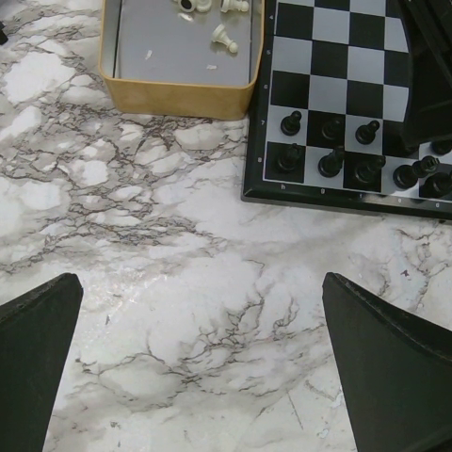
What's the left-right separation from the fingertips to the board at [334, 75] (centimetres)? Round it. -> Right 10 cm.
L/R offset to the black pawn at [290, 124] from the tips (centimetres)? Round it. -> Right 6 cm.
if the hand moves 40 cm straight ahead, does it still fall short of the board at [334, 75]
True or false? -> False.
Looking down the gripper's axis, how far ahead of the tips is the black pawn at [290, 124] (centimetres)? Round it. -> Approximately 19 cm.
